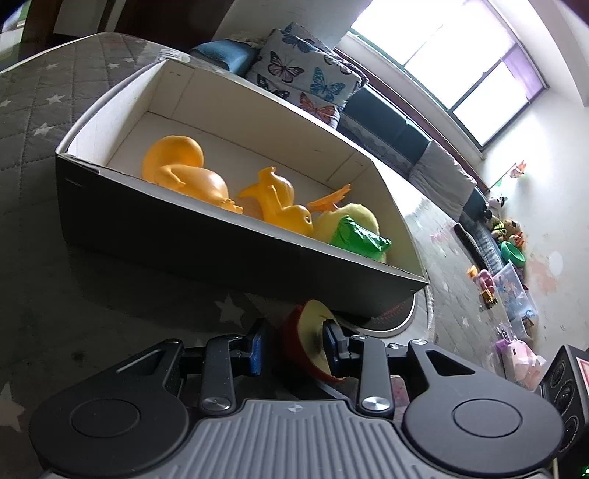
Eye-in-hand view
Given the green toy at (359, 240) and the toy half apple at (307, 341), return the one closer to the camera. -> That would be the toy half apple.
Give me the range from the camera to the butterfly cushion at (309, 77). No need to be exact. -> Roughly 130 centimeters from the viewpoint.
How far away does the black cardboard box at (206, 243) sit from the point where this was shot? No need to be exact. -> Close to 14 centimeters.
